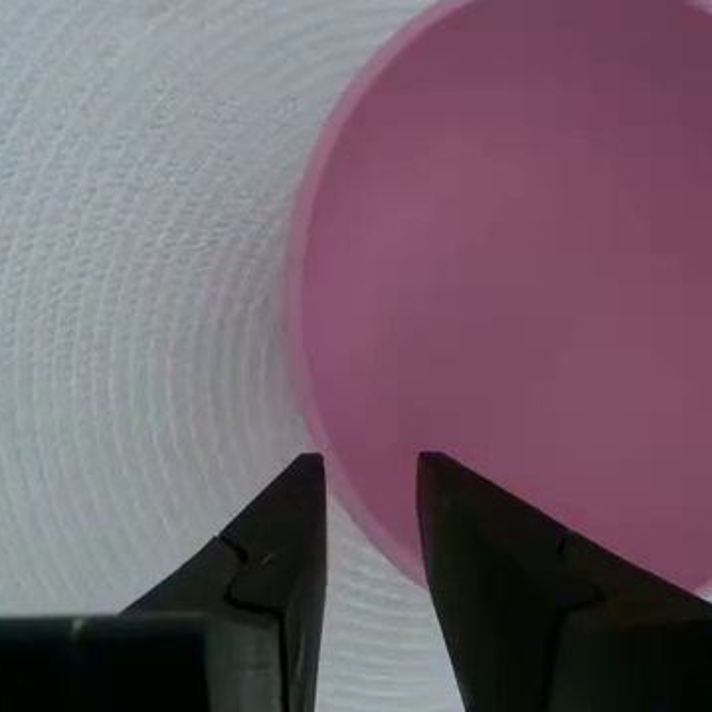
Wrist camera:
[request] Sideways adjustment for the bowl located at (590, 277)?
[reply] Right 2.7 inches
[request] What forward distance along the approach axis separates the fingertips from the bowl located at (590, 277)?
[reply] 3.3 inches
